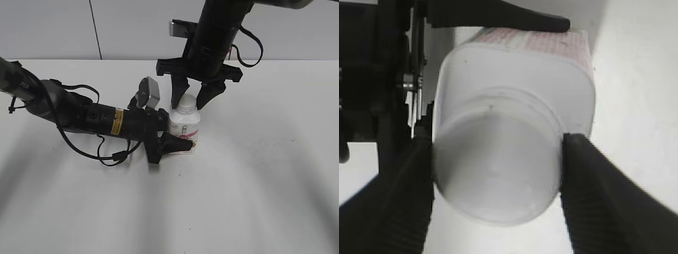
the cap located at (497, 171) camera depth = 10.5 centimetres.
